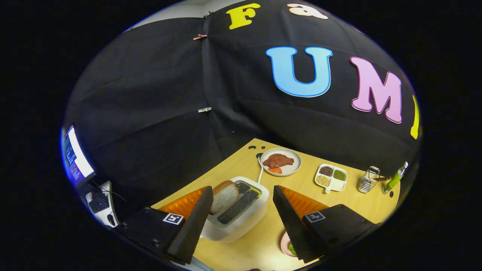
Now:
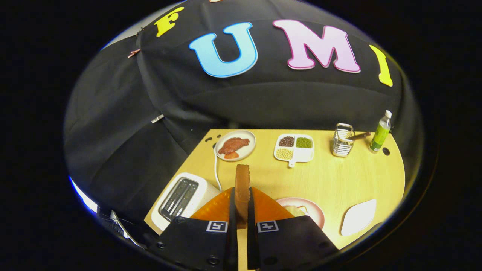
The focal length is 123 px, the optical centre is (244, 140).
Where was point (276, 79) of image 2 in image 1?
[336, 112]
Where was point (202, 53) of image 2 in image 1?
[278, 64]
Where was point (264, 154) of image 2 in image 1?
[305, 176]
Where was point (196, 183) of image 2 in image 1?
[258, 191]
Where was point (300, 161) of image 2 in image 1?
[333, 189]
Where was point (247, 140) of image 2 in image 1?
[292, 160]
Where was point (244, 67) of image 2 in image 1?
[315, 92]
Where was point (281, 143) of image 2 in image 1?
[321, 171]
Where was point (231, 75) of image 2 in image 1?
[298, 96]
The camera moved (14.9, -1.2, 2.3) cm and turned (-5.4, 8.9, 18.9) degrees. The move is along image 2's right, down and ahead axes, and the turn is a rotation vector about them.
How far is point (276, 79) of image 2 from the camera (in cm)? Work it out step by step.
Same point in image 1: (336, 112)
Lens distortion: too large to triangulate
Depth by eye ≈ 47.7 cm
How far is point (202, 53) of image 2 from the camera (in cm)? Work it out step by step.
Same point in image 1: (278, 64)
Lens distortion: too large to triangulate
Depth by eye ≈ 44.0 cm
